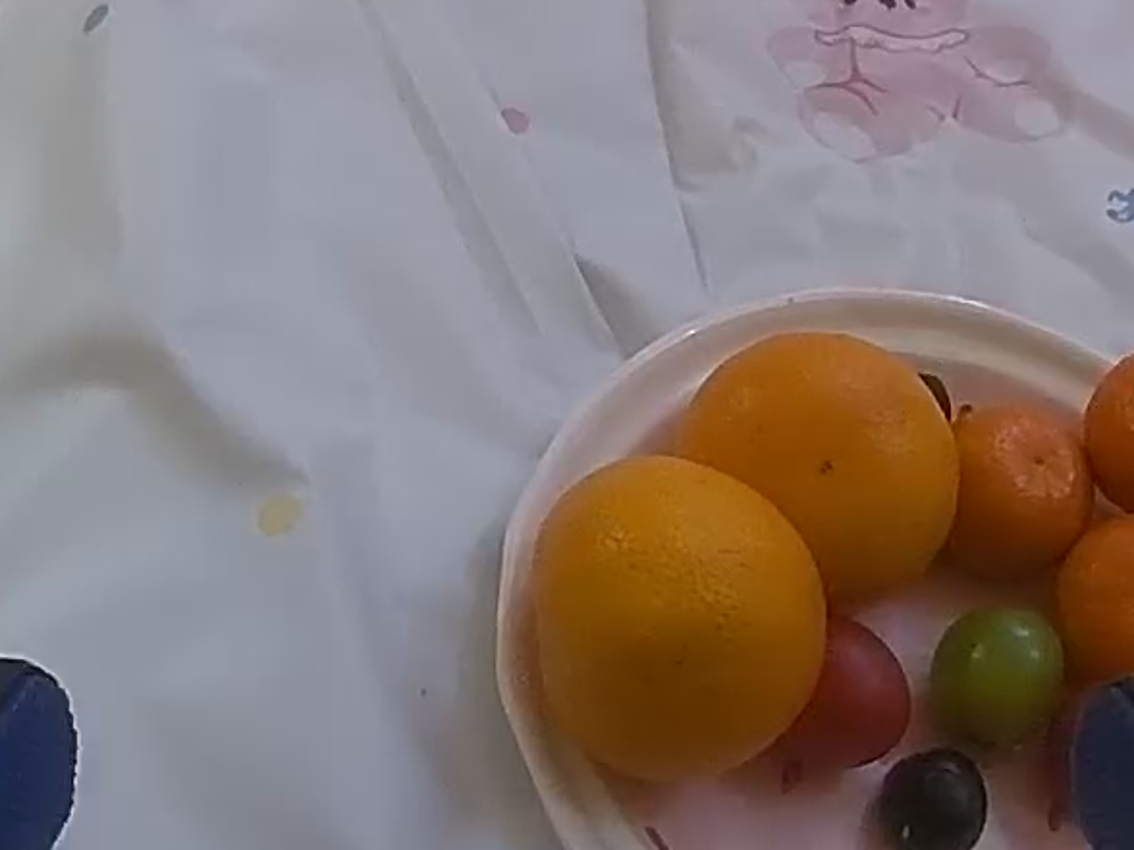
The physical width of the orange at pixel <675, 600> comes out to 52 mm.
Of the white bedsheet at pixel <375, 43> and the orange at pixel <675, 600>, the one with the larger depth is the white bedsheet.
